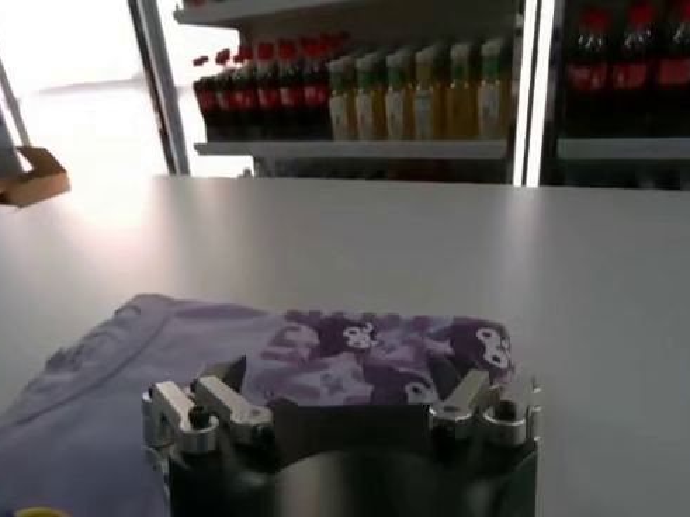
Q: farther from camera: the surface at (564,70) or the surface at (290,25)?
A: From the camera's viewpoint, the farther of the surface at (564,70) and the surface at (290,25) is the surface at (290,25).
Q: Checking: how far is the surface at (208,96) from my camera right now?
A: From where the picture was taken, the surface at (208,96) is about 1.32 metres away.
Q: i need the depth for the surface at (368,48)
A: Along the camera's viewing axis, the surface at (368,48) is 1.23 metres out.
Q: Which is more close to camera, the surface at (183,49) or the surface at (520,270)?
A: Of the surface at (183,49) and the surface at (520,270), the shallower in depth is the surface at (520,270).
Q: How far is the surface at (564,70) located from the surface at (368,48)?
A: The segment joining the surface at (564,70) and the surface at (368,48) has a length of 0.50 metres.
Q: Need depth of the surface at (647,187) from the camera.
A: The surface at (647,187) appears at a camera distance of 1.09 metres.
